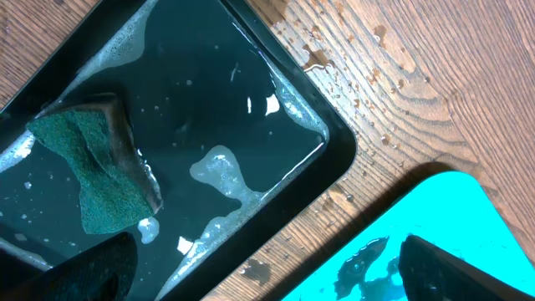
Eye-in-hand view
In the wrist camera view, aligning the jaws with the green sponge at <84, 132> takes a move of one hundred seventeen millimetres left and seven millimetres up.
Counting only the direction the gripper points, the green sponge at <84, 132> is ahead of the jaw tips by ninety millimetres.
